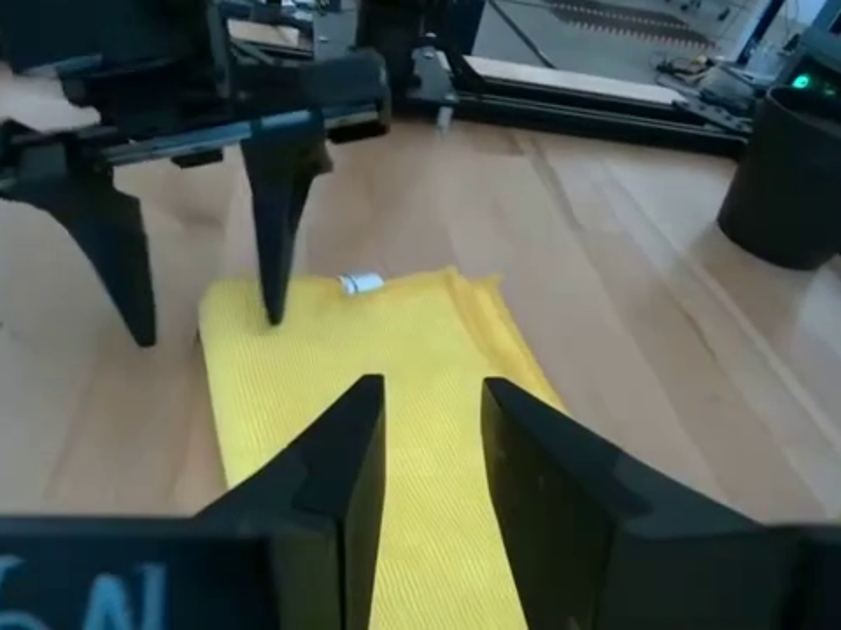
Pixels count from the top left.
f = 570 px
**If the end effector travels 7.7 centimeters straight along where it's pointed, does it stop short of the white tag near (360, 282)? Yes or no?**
yes

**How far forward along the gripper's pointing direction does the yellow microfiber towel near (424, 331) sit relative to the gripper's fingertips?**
0.17 meters

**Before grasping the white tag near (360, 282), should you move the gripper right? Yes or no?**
no

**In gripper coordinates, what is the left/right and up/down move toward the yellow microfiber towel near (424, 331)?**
right: 0.01 meters and down: 0.05 meters

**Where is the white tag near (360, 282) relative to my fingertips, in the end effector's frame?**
left: 0.02 meters, down: 0.03 meters and forward: 0.19 meters

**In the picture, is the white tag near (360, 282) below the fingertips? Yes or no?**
no

